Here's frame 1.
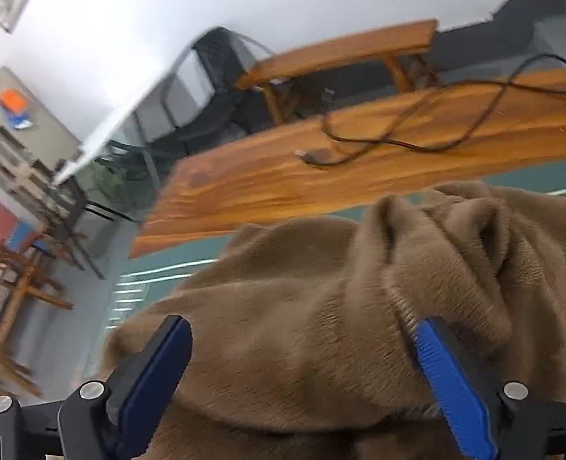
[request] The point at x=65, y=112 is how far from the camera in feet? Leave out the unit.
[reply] 8.0
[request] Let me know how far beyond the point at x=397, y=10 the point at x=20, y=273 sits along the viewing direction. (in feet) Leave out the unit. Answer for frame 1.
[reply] 3.5
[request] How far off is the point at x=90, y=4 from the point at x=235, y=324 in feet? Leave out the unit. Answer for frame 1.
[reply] 7.6
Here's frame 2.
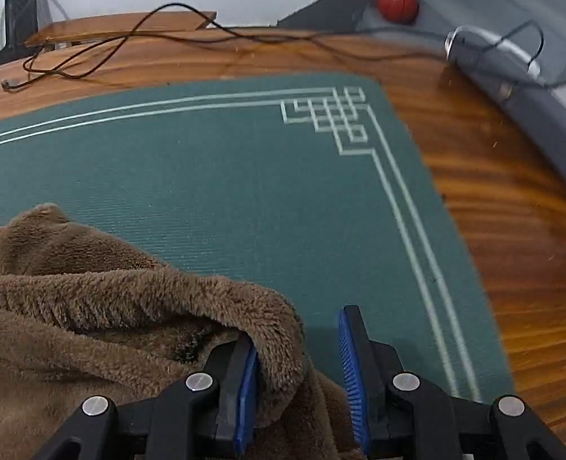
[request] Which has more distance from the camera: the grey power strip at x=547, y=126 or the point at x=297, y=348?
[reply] grey power strip at x=547, y=126
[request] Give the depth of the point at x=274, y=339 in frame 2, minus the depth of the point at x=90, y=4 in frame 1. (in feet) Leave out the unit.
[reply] -4.8
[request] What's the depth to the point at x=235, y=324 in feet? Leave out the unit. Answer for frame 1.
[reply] 0.5
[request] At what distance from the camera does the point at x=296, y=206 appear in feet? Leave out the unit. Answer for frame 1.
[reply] 1.1
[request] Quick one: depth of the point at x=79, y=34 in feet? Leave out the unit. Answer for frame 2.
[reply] 3.8
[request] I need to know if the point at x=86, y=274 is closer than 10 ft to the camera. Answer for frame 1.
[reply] Yep.
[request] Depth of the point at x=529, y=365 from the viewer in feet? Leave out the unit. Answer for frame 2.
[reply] 0.5
